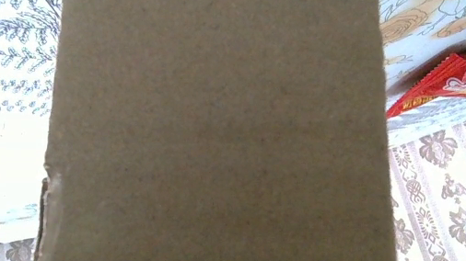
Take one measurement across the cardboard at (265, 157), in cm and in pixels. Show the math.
Real span ≈ 5.1 cm
Opposite edges: (46, 157), (386, 157)
Apparent span = 386 − 46 = 340 px
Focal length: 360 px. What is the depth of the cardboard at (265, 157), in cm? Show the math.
Depth = focal length × real span / apparent span = 360 × 5.1 / 340 = 5.4 cm
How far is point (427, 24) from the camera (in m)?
0.164
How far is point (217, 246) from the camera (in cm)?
5.1
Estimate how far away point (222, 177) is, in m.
0.053
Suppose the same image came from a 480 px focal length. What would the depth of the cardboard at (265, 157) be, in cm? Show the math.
Depth = focal length × real span / apparent span = 480 × 5.1 / 340 = 7.2 cm
